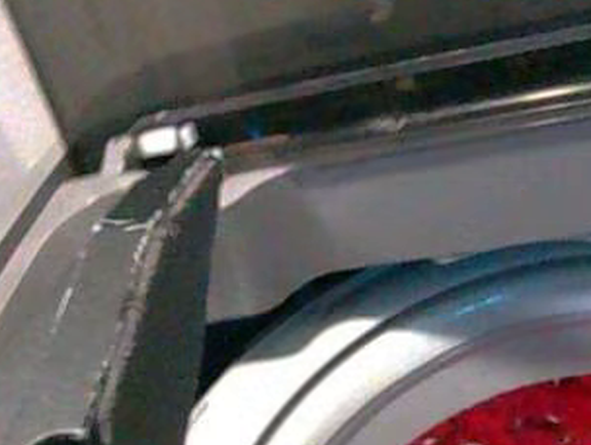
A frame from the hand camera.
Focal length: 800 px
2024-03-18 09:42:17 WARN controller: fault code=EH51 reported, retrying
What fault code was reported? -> EH51
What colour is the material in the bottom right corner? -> It is bright red.
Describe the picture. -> A blurry close-up shows a dark gripper finger beside a rounded pale rim with something red inside it, under a raised dark panel.
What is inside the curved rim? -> Something red
Does the lid hinge near column 164, row 141 fall at a range of less than 200 millimeters from the camera? Reply YES or NO. -> NO
Between the drum near column 324, row 373 and the lid hinge near column 164, row 141, what's the distance? No need to be exact. -> 152 millimeters
